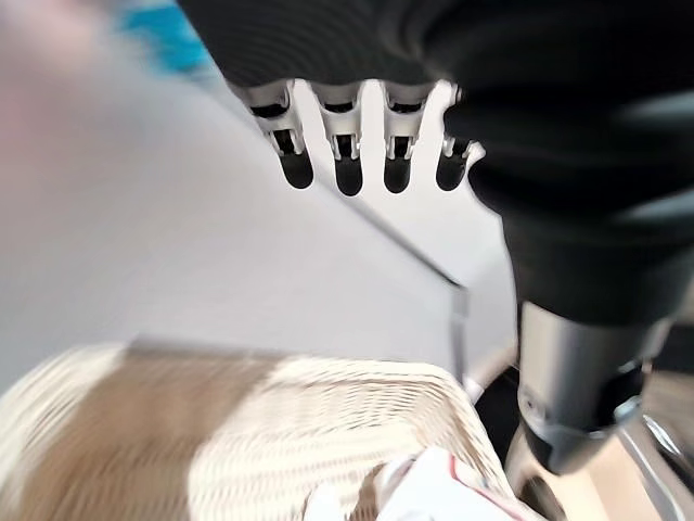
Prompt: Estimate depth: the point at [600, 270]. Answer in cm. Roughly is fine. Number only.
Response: 6

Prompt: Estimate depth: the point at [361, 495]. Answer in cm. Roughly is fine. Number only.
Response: 29

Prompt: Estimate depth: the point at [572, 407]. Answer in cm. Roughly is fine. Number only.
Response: 9

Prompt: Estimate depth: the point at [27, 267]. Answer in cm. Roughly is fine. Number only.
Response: 26

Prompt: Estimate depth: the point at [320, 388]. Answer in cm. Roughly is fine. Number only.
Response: 29

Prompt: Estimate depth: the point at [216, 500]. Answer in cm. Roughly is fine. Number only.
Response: 24

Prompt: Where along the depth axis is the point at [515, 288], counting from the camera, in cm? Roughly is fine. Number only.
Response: 8

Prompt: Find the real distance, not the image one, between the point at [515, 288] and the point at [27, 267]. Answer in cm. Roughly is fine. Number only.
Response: 34

